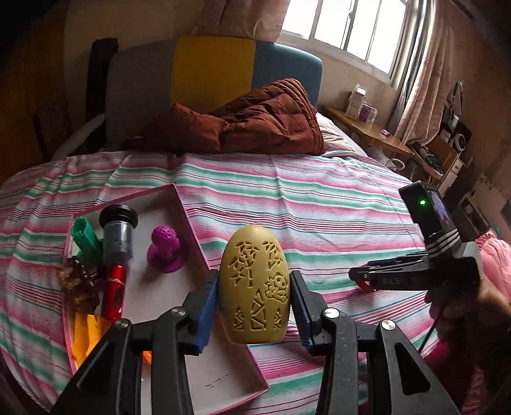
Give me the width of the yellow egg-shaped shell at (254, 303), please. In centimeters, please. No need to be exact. 4 cm.
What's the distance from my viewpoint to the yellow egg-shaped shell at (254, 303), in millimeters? 95 mm.
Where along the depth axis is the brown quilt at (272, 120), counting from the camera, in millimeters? 461 mm.
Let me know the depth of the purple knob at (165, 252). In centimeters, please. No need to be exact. 21 cm.
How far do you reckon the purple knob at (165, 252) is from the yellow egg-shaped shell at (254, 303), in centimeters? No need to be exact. 16 cm.
